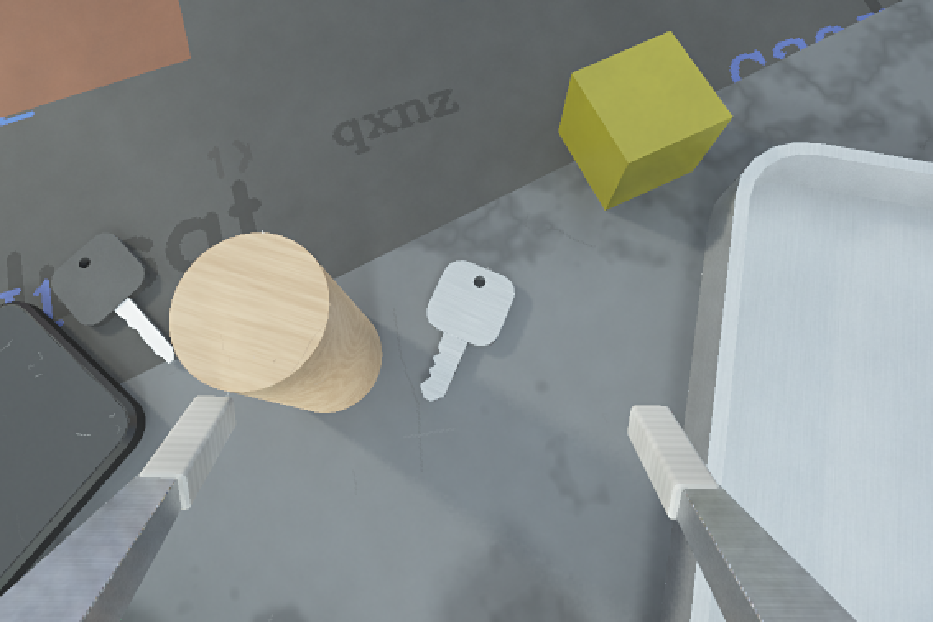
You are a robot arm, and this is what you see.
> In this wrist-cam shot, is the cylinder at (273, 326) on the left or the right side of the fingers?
left
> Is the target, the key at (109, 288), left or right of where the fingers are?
left
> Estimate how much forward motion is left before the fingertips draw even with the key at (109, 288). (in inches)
3.0 inches
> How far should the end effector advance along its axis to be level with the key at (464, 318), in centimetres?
6.1 centimetres
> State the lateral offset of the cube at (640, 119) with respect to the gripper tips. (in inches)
right 2.3 inches
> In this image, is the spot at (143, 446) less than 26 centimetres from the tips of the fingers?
yes
